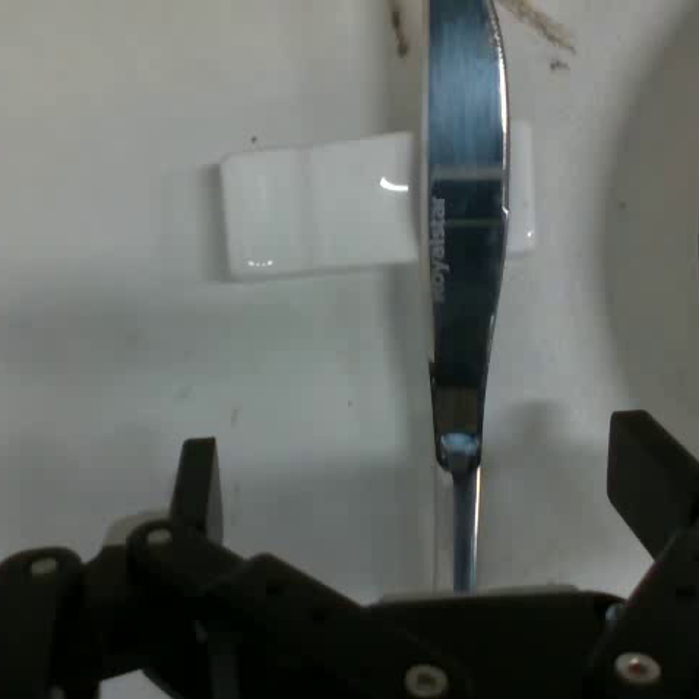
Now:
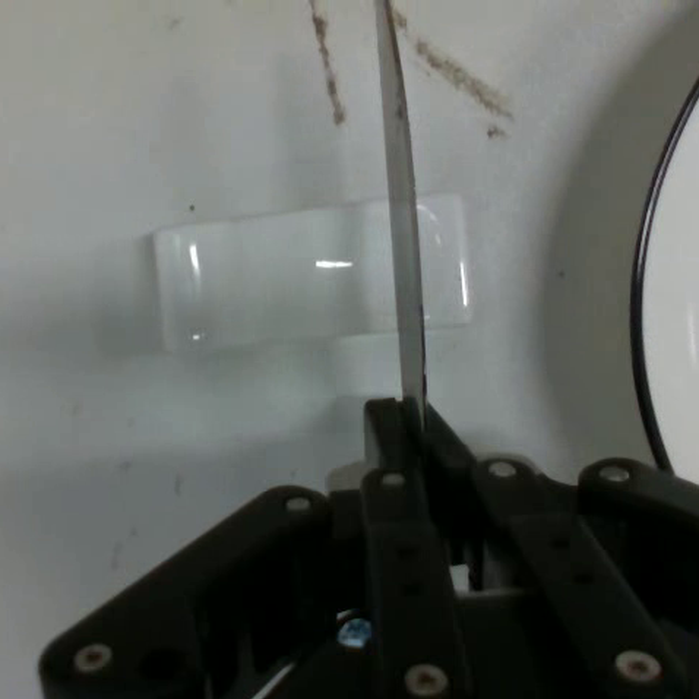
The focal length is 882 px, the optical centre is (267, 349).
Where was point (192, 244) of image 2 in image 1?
[259, 172]
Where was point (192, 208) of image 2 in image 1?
[254, 140]
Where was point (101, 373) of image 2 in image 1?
[164, 302]
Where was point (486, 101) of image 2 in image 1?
[549, 34]
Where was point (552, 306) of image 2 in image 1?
[611, 236]
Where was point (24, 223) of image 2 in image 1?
[91, 153]
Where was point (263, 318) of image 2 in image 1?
[328, 243]
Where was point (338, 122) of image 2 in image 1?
[402, 54]
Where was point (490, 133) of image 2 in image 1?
[553, 66]
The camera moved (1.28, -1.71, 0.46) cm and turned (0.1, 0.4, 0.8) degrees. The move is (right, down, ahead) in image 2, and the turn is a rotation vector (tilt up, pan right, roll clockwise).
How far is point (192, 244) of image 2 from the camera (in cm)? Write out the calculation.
Match in image 1: (259, 172)
Lens distortion: small
Corrected for the turn = (259, 172) rotated by (-0.1, -0.4, -0.8) degrees = (250, 174)
Parallax in y = 174 − 244 = -70 px
Pixels from centre = 174 − 349 = -175 px
Depth = (focal length × move down − pixels from centre × move ahead) / parallax = (882 × (-1.71) − (-175) × 0.46) / (-70) = (-1508.22 − (-80.5)) / (-70) = -1427.72 / (-70) = 20.4 cm
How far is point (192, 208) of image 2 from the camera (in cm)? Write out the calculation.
Match in image 1: (254, 140)
Lens distortion: small
Corrected for the turn = (254, 140) rotated by (-0.1, -0.4, -0.8) degrees = (245, 142)
Parallax in y = 142 − 208 = -66 px
Pixels from centre = 142 − 349 = -207 px
Depth = (focal length × move down − pixels from centre × move ahead) / parallax = (882 × (-1.71) − (-207) × 0.46) / (-66) = (-1508.22 − (-95.22)) / (-66) = -1413 / (-66) = 21.4 cm
